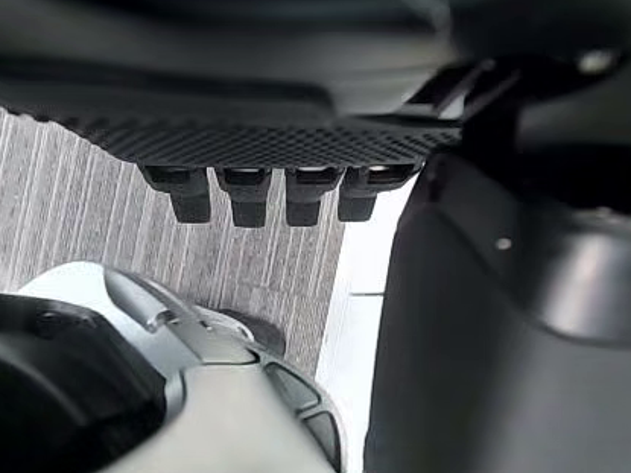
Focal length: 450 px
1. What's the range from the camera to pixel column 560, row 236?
The depth is 47 mm.
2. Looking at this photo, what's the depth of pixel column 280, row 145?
80 mm from the camera.
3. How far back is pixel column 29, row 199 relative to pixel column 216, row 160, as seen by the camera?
The gap is 452 mm.
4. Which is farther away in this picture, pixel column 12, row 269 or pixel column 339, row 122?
Pixel column 12, row 269, it's more distant.
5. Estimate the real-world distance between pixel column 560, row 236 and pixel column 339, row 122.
Just about 34 mm.
